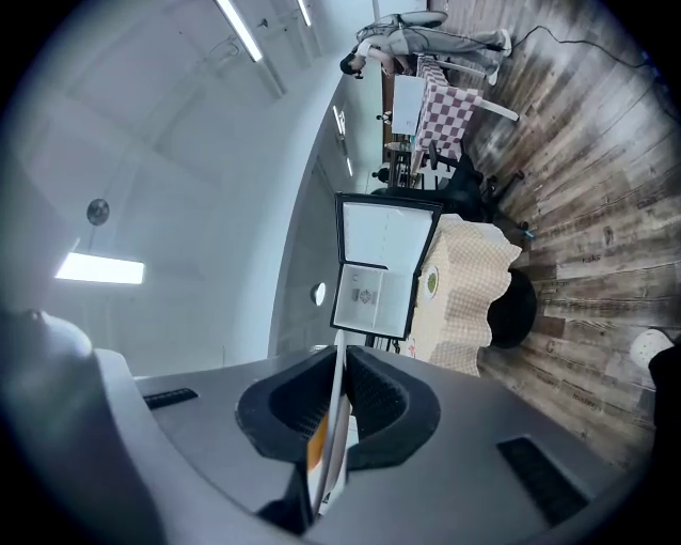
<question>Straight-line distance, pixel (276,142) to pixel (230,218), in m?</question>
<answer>Around 1.50 metres.</answer>
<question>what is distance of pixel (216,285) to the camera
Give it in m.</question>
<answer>Around 2.17 metres.</answer>
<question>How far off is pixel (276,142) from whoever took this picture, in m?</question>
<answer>Around 2.17 metres.</answer>
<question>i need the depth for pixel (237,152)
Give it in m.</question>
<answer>Around 2.25 metres.</answer>
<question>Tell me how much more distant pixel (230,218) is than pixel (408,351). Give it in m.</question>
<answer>Around 1.34 metres.</answer>
